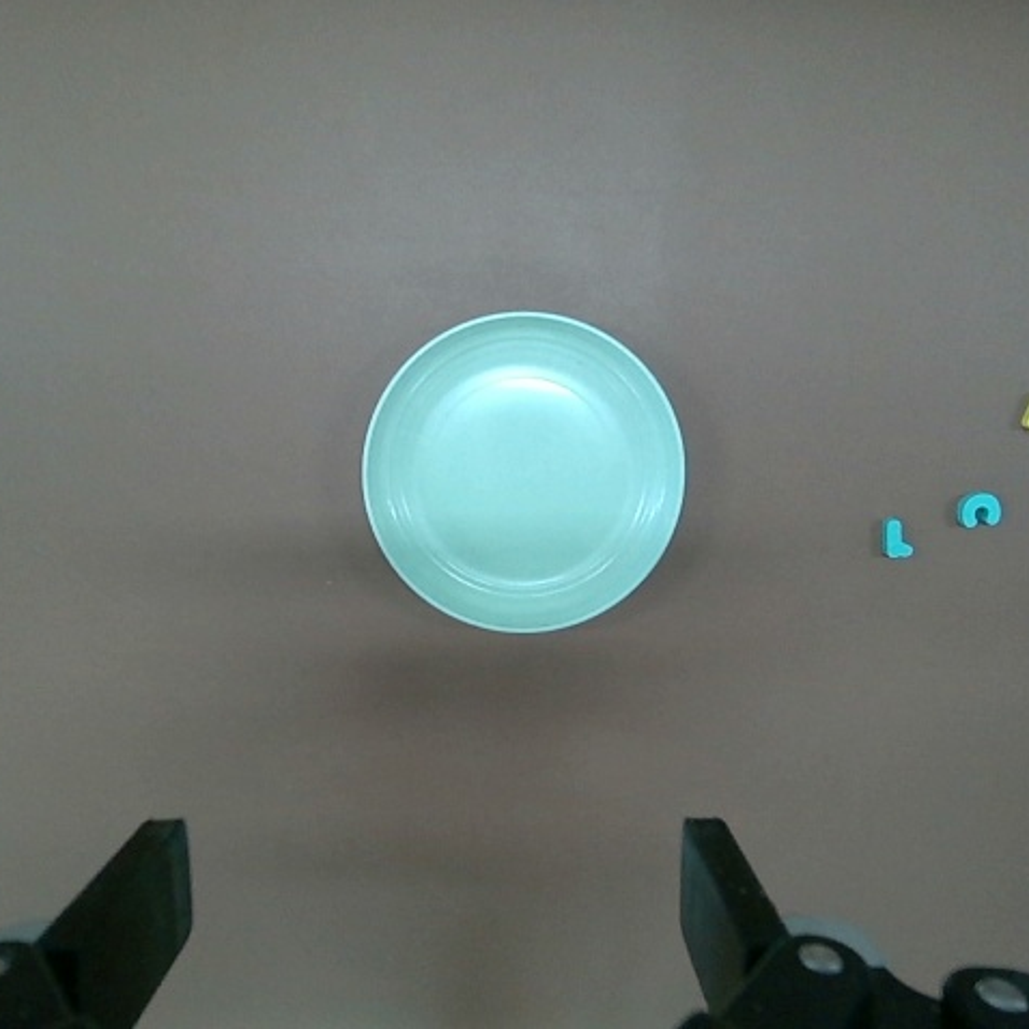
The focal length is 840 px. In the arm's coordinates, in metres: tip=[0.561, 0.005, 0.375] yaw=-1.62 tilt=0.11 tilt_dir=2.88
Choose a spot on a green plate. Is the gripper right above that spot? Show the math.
Green plate: at (524, 457)
Where the gripper would land: (488, 502)
Offset right in the image ≈ 0.023 m
Offset up in the image ≈ 0.028 m
Image right, in the arm's axes = (cos(yaw), sin(yaw)) = (cos(-1.62), sin(-1.62)) = (-0.049, -0.999)
Image up, in the arm's axes = (-sin(yaw), cos(yaw)) = (0.999, -0.049)
Move = offset right × image right + offset up × image up = 0.023 × (-0.049, -0.999) + 0.028 × (0.999, -0.049) = (0.027, -0.024) m
Goal = tip + move = (0.561, 0.005) + (0.027, -0.024) = (0.588, -0.019) m
Length of the move = √(0.027² + (-0.024)²) = 0.036 m
Lined up (within 0.02 m)? 0.036 ≥ 0.02, so no
